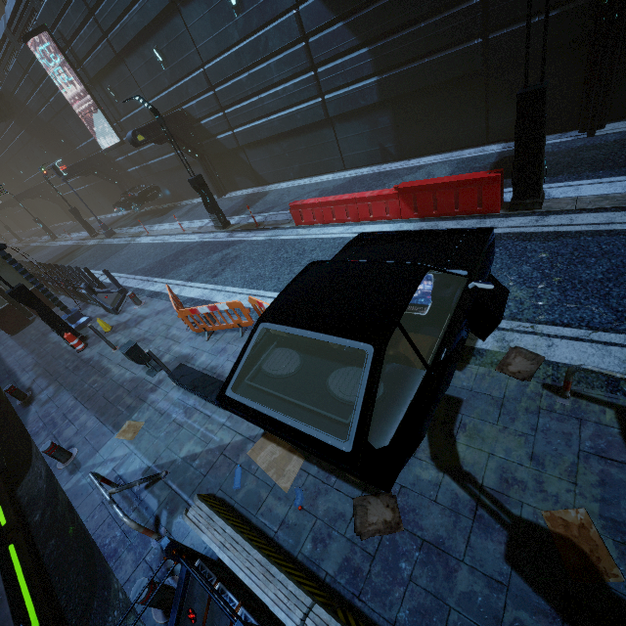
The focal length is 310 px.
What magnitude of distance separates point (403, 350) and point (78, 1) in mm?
24449

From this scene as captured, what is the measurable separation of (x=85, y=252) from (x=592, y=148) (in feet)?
90.1

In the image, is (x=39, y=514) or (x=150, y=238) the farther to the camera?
(x=150, y=238)

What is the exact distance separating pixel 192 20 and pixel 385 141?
10.2m

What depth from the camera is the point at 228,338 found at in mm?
7887

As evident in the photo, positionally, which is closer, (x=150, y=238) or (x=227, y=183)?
(x=150, y=238)

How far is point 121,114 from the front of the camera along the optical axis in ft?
68.4

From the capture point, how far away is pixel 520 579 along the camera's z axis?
3043mm

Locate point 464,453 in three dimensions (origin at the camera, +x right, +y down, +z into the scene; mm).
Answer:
(1952, 1813, 4043)

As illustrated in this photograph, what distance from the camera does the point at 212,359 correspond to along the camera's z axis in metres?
7.48

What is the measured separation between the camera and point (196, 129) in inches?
704

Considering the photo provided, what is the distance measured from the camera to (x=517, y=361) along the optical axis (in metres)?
4.69

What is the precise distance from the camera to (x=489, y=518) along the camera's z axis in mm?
3465

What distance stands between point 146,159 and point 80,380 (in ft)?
64.0

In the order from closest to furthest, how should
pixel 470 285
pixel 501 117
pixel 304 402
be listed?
1. pixel 304 402
2. pixel 470 285
3. pixel 501 117

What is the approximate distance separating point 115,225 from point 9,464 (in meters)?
22.3

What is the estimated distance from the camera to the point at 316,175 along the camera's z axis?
52.4ft

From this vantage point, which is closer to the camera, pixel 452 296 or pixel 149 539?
pixel 452 296

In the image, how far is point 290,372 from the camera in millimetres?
3492

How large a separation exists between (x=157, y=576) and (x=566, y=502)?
5.15m

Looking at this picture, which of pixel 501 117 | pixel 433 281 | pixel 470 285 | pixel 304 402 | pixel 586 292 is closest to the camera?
pixel 304 402

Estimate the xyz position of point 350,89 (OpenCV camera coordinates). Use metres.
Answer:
(1.46, -8.65, 12.12)

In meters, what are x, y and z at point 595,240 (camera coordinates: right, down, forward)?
(5.38, -1.39, 5.96)
